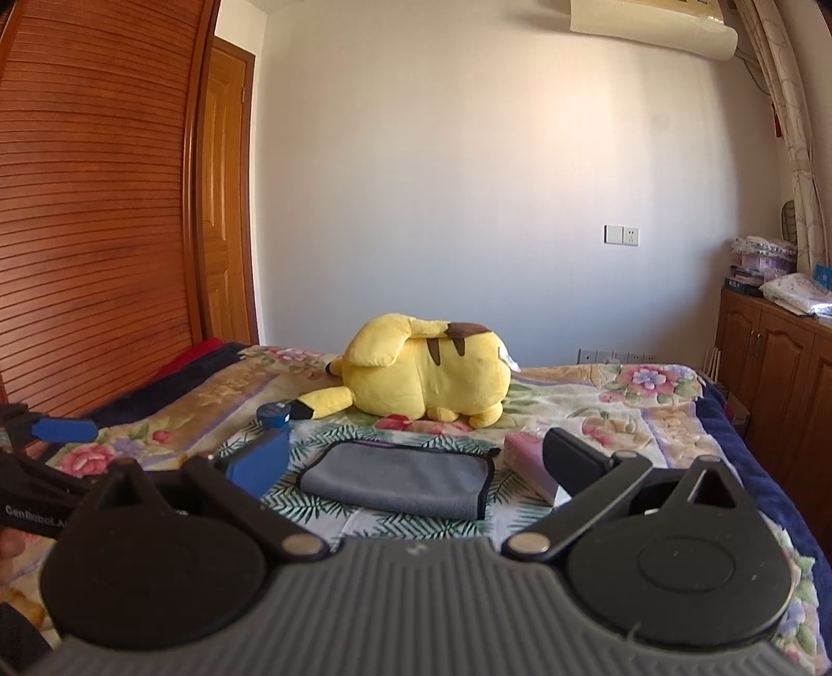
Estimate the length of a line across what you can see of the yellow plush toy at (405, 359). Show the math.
Real span ~ 21.9 cm
Opposite edges: (403, 415), (408, 317)
Span in the image = sqrt((408 - 403)**2 + (415 - 317)**2) = 98 px
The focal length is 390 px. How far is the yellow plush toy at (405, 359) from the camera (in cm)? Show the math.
Depth = focal length * real span / span in the image = 390 * 21.9 / 98 = 87.2 cm
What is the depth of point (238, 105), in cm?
167.5
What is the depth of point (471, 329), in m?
0.848
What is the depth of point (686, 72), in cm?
121.2
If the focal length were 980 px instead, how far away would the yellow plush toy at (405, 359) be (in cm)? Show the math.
Depth = focal length * real span / span in the image = 980 * 21.9 / 98 = 219.0 cm
